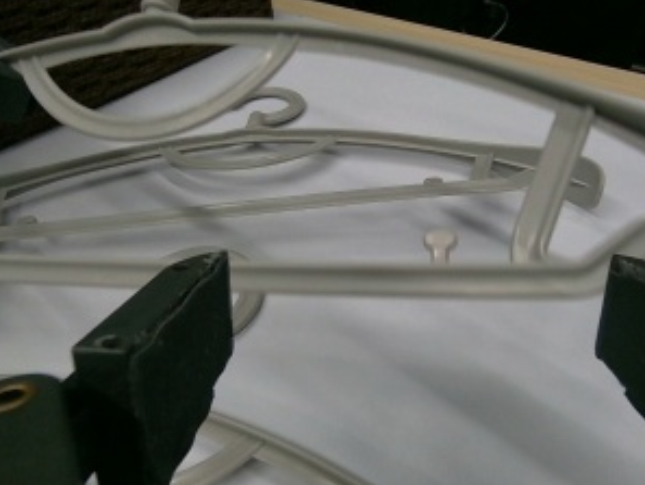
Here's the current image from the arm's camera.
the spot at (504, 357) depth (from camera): 20cm.
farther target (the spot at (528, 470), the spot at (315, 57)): The spot at (315, 57).
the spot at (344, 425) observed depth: 19cm.
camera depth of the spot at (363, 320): 23cm.
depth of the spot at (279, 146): 34cm.
